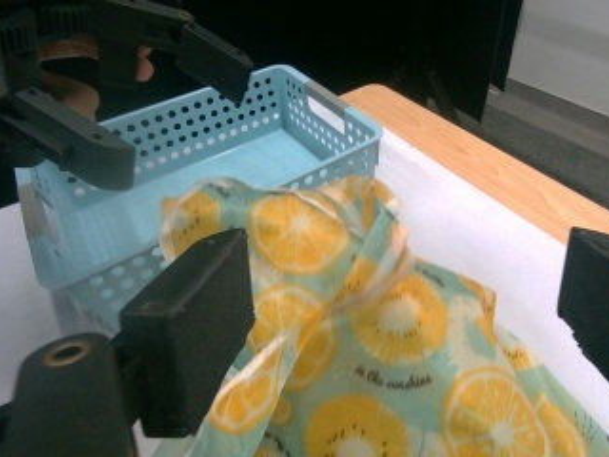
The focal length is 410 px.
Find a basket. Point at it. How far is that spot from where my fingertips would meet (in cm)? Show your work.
Where the fingertips would meet: at (400, 259), depth ≈ 11.2 cm
Basket: at (290, 138), depth ≈ 53.1 cm
Ahead = object depth - fingertip depth = 53.1 - 11.2 = 41.9 cm
Right of the fingertips ≈ -10.8 cm
Down from the fingertips ≈ -12.5 cm
Total distance = sqrt(ahead^2 + right^2 + down^2) = sqrt(41.9^2 + (-10.8)^2 + (-12.5)^2) = 45.0 cm
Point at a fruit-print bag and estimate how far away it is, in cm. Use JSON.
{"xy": [379, 370], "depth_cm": 18.9}
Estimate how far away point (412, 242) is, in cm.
38.9
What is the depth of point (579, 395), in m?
0.285
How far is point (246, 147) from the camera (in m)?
0.521
